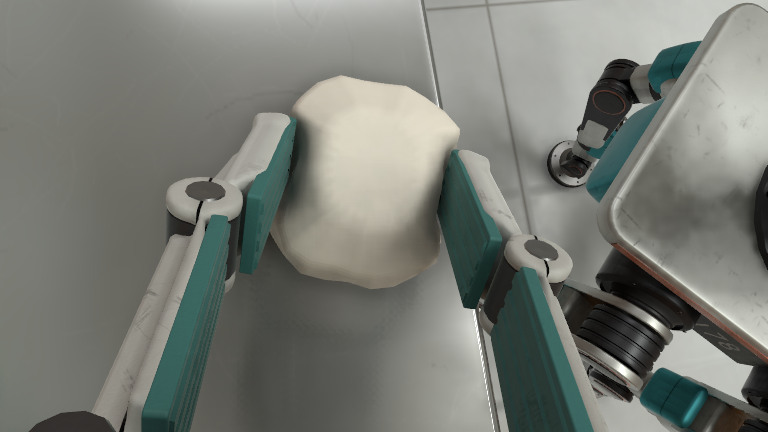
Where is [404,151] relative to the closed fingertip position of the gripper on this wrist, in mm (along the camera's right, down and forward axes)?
(11, -12, 0)

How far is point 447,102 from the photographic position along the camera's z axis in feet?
3.537

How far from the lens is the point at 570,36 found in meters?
1.141

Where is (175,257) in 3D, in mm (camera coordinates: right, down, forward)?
(-44, 9, 111)

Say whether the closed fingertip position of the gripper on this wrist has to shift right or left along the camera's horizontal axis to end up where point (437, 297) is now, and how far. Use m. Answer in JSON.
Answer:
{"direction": "right", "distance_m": 0.026}

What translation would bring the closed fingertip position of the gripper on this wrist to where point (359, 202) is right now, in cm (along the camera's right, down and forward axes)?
(-0.3, 0.5, -0.4)

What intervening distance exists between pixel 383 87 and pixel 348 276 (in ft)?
0.217

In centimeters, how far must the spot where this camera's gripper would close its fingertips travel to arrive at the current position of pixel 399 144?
1.7

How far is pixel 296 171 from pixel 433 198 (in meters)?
0.046

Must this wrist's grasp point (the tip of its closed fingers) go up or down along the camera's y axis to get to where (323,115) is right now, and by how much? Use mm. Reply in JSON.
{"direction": "up", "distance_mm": 24}

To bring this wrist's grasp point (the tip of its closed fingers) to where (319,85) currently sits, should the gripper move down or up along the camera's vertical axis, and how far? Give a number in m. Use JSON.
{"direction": "up", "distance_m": 0.036}

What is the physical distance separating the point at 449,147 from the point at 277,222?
0.065 meters

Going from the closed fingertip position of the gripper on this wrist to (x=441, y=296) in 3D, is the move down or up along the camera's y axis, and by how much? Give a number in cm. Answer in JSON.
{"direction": "down", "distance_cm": 4.1}

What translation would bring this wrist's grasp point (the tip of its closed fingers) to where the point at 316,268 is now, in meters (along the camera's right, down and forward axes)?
(-0.017, 0.026, 0.003)

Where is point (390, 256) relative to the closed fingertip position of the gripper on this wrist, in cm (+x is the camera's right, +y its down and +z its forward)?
(0.7, 2.2, 0.1)

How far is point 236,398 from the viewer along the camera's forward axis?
0.194m

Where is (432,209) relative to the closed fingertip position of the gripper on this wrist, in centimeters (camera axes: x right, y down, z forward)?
(2.1, 0.7, 0.5)

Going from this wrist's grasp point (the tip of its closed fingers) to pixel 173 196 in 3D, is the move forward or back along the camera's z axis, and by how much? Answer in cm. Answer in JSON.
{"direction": "back", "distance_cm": 5.4}

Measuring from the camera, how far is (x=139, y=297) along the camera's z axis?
19.3cm

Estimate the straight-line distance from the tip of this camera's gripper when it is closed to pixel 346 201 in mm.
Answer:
10
